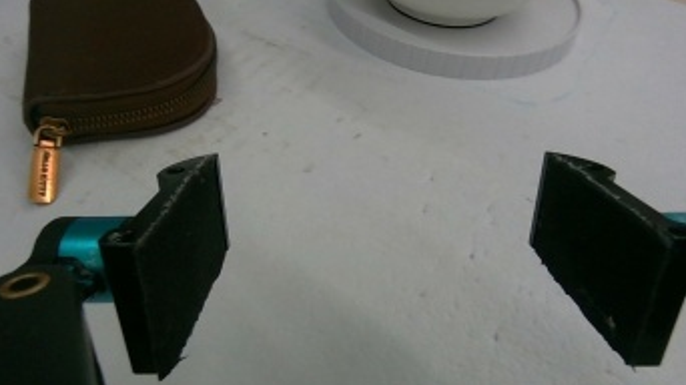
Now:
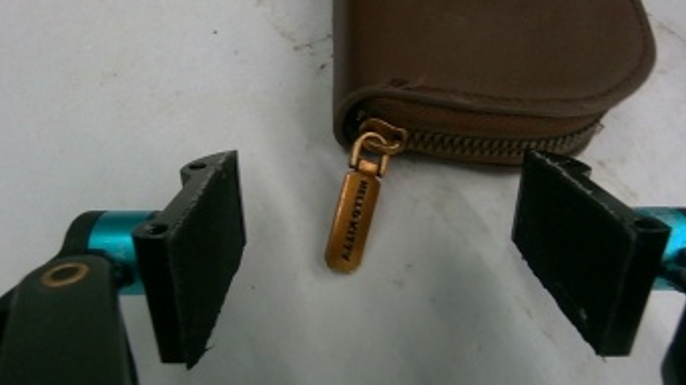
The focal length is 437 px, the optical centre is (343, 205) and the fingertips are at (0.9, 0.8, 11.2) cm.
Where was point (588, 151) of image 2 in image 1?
[209, 113]
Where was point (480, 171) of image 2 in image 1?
[135, 137]
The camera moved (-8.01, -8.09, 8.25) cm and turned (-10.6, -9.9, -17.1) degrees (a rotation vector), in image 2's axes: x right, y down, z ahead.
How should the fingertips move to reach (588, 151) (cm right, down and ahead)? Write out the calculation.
Same point in image 1: (209, 113)
Lens distortion: small
With the camera's turn undone = (209, 113) rotated by (10.6, 9.9, 17.1) degrees = (327, 3)
Disparity in x = 327 - 588 = -261 px
Pixels from centre = 327 - 343 = -16 px
Depth = (focal length · move right - pixels from centre · move ahead) / disparity = (437 · (-8.01) - (-16) · 8.25) / (-261) = (-3500.37 - (-132)) / (-261) = -3368.37 / (-261) = 12.9 cm
Right of the camera = (x - centre x) · depth / focal length = (588 - 343) · 12.9 / 437 = 7.2 cm
Down from the camera = (y - centre y) · depth / focal length = (151 - 205) · 12.9 / 437 = -1.6 cm
From the fingertips = (right, down, depth) - fingertips = (7.2, -1.6, 12.9) - (0.9, 0.8, 11.2) = (6.3, -2.4, 1.7) cm
Between the fingers? no
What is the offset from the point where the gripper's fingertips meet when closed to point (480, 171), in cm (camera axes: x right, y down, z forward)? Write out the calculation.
Same point in image 1: (135, 137)
Lens distortion: small
With the camera's turn undone = (135, 137) rotated by (10.6, 9.9, 17.1) degrees = (252, 10)
Disparity in x = 252 - 480 = -228 px
Pixels from centre = 252 - 343 = -91 px
Depth = (focal length · move right - pixels from centre · move ahead) / disparity = (437 · (-8.01) - (-91) · 8.25) / (-228) = (-3500.37 - (-750.75)) / (-228) = -2749.62 / (-228) = 12.1 cm
Right of the camera = (x - centre x) · depth / focal length = (480 - 343) · 12.1 / 437 = 3.8 cm
Down from the camera = (y - centre y) · depth / focal length = (171 - 205) · 12.1 / 437 = -0.9 cm
From the fingertips = (right, down, depth) - fingertips = (3.8, -0.9, 12.1) - (0.9, 0.8, 11.2) = (2.9, -1.7, 0.9) cm
Between the fingers? maybe
